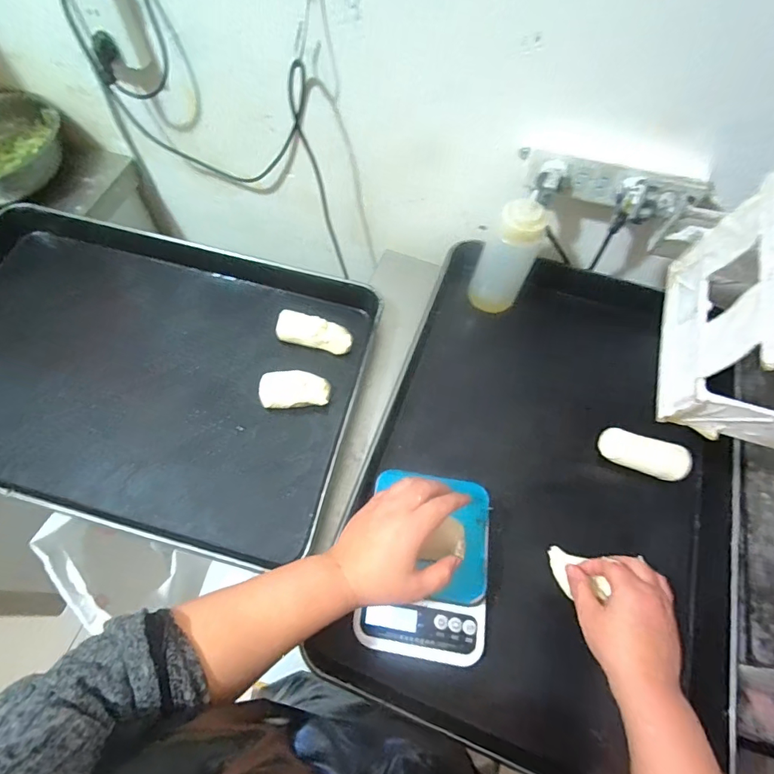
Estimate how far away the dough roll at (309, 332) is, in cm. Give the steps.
Edge pixels: (276, 323), (352, 343)
Physical size ≈ 11.2 cm
Size in pixels = √((352 − 276)² + (343 − 323)²) = 79 px
Focal length ≈ 440 px
Depth = focal length × physical size / size in pixels = 440 × 11.2 / 79 = 62.4 cm
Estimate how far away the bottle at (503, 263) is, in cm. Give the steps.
Edge pixels: (535, 200), (480, 310)
Physical size ≈ 16.6 cm
Size in pixels = √((535 − 480)² + (310 − 200)²) = 123 px
Depth = focal length × physical size / size in pixels = 440 × 16.6 / 123 = 59.4 cm
